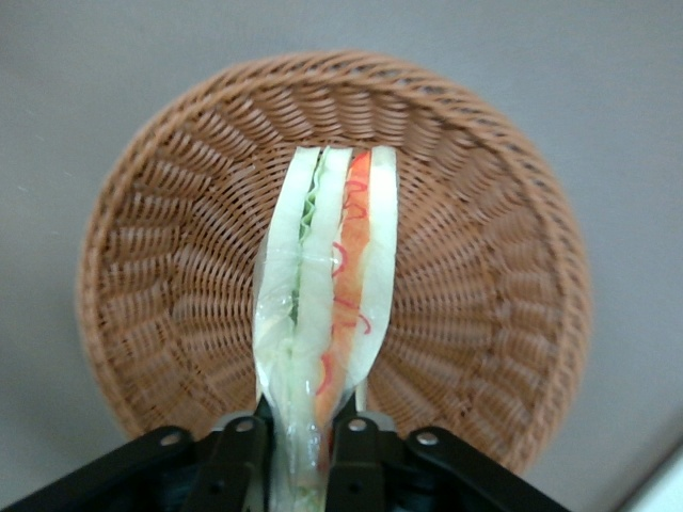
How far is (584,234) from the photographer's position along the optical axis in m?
0.270

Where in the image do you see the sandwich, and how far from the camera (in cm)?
(326,289), 15.2 cm

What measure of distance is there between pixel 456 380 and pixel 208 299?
176 mm

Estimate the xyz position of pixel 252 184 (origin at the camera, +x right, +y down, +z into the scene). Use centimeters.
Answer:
(-5.9, -5.0, 26.5)

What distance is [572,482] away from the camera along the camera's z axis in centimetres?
30.2

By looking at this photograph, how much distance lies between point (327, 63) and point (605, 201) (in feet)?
0.642

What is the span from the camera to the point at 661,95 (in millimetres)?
252

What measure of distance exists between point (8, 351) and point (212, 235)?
19.4cm

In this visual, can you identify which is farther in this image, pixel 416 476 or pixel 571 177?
pixel 571 177

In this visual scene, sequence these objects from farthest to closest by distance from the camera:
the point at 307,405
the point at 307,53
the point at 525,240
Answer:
1. the point at 525,240
2. the point at 307,53
3. the point at 307,405

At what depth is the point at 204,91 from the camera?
21.4cm

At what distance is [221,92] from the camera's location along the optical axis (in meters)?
0.214

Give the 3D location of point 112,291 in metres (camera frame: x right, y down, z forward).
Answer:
(-0.142, 0.018, 0.252)

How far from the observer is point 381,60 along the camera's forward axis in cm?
20.4

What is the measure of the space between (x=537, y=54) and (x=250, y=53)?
0.179 m

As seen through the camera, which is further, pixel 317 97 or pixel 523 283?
pixel 523 283

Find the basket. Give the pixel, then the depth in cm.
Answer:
(161, 268), 27.5 cm

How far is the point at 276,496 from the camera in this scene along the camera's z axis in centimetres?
12.4

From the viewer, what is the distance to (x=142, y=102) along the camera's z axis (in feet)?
0.899
